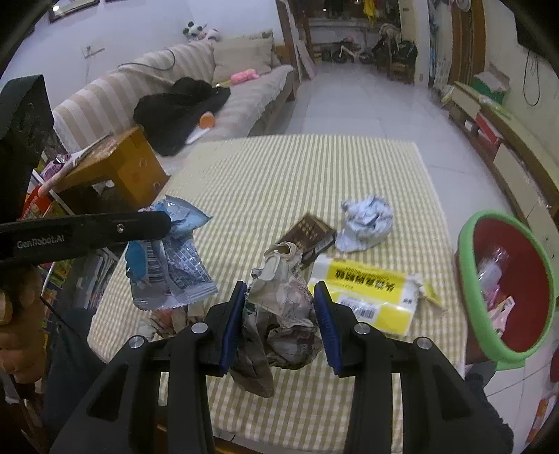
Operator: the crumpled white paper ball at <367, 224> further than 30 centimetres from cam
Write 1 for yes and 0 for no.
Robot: 0
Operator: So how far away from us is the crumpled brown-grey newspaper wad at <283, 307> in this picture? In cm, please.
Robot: 9.2 centimetres or so.
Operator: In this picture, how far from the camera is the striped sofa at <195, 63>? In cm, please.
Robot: I'd estimate 106.6 centimetres.
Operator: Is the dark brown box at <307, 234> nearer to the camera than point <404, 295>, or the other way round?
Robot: Pretty sure it's point <404, 295>.
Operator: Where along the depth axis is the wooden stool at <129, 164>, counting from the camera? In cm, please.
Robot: Roughly 34.6 centimetres.
